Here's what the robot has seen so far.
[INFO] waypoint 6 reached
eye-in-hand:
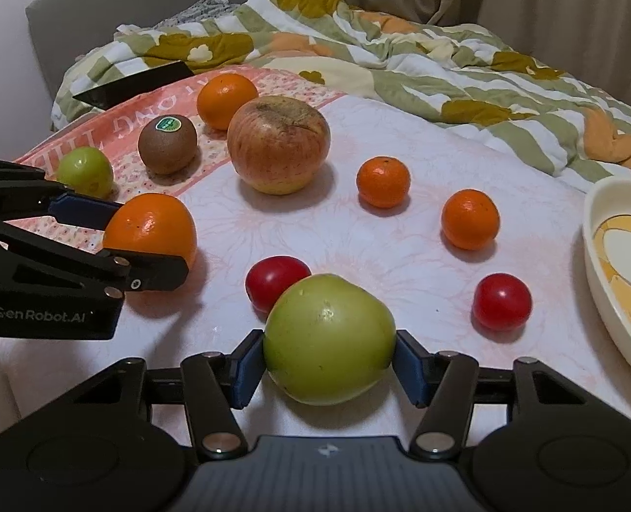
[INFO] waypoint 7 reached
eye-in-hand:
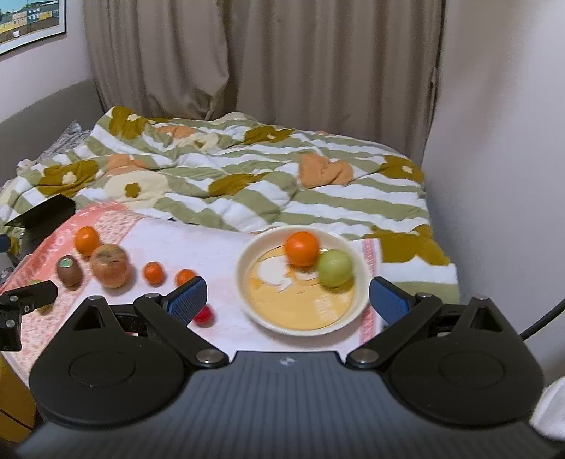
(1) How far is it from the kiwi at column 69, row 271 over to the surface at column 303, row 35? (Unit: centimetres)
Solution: The straight-line distance between the kiwi at column 69, row 271 and the surface at column 303, row 35 is 138.4 cm.
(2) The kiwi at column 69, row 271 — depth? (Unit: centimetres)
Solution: The camera sees the kiwi at column 69, row 271 at a depth of 33.0 cm.
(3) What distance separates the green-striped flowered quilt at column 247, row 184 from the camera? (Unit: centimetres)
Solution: The distance between the lens and the green-striped flowered quilt at column 247, row 184 is 88.0 cm.
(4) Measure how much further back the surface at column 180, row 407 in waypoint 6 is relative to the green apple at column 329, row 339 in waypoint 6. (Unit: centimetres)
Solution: The extra depth of the surface at column 180, row 407 in waypoint 6 over the green apple at column 329, row 339 in waypoint 6 is 3.3 cm.
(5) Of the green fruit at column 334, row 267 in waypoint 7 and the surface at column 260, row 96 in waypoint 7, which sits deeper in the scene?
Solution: Of the two, the green fruit at column 334, row 267 in waypoint 7 and the surface at column 260, row 96 in waypoint 7, the farther is the surface at column 260, row 96 in waypoint 7.
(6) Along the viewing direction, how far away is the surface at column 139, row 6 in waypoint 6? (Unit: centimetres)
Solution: The distance from the camera to the surface at column 139, row 6 in waypoint 6 is 102.7 cm.
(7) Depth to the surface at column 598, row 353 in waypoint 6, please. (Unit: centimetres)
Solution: The surface at column 598, row 353 in waypoint 6 is at a depth of 15.8 cm.
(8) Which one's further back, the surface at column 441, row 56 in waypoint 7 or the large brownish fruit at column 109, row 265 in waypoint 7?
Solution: Of the surface at column 441, row 56 in waypoint 7 and the large brownish fruit at column 109, row 265 in waypoint 7, the more remote from the camera is the surface at column 441, row 56 in waypoint 7.
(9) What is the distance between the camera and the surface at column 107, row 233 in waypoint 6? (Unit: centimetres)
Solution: The picture puts the surface at column 107, row 233 in waypoint 6 at a depth of 17.4 cm.
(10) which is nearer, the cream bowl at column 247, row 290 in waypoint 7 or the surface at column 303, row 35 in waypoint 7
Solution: Between the cream bowl at column 247, row 290 in waypoint 7 and the surface at column 303, row 35 in waypoint 7, the one more in the foreground is the cream bowl at column 247, row 290 in waypoint 7.
